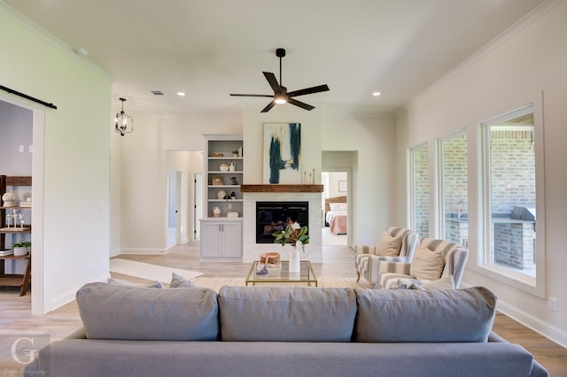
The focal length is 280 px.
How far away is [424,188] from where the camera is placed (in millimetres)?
5379

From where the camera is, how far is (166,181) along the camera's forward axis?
650 centimetres

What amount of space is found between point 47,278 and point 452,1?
511 centimetres

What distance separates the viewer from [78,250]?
3715mm

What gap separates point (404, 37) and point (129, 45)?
10.6ft

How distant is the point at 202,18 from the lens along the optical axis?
2.87m

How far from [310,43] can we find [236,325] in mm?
3177

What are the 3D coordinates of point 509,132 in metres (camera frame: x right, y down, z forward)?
(2.70, -0.67, 3.38)

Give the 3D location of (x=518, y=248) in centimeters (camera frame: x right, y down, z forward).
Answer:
(268, 68, 323)

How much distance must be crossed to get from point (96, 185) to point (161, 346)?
368cm

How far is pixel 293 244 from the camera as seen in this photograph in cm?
346

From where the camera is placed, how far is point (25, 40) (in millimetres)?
2979

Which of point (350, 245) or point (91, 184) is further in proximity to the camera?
point (350, 245)

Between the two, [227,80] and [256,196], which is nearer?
[227,80]

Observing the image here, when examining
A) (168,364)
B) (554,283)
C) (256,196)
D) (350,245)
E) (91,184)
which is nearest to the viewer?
(168,364)

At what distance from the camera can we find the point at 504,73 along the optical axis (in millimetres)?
3229

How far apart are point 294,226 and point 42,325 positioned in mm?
2832

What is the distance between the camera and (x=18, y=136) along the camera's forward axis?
407cm

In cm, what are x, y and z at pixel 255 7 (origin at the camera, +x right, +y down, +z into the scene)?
(-27, -172, 269)

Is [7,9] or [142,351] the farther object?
[7,9]

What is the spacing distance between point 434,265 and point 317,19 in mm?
2739

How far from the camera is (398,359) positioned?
3.84 ft

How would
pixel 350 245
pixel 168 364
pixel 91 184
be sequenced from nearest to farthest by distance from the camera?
pixel 168 364
pixel 91 184
pixel 350 245
